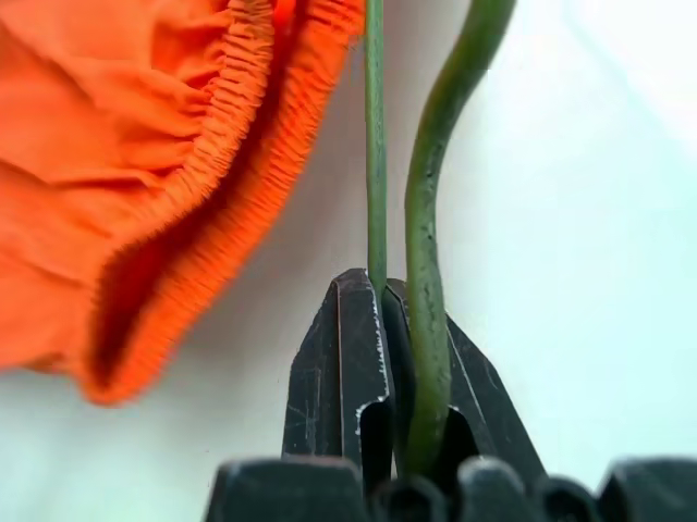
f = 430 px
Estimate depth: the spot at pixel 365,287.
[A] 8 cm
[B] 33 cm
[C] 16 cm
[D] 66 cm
[A] 8 cm
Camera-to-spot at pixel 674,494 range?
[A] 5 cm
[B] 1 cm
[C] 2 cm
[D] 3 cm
[A] 5 cm
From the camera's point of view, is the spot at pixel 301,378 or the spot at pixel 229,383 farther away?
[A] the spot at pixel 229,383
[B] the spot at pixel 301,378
[A] the spot at pixel 229,383
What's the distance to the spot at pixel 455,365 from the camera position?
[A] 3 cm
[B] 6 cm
[B] 6 cm
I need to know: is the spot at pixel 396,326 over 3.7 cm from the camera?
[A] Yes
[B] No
[A] Yes
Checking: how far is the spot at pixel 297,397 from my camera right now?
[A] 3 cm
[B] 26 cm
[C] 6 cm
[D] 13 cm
[C] 6 cm
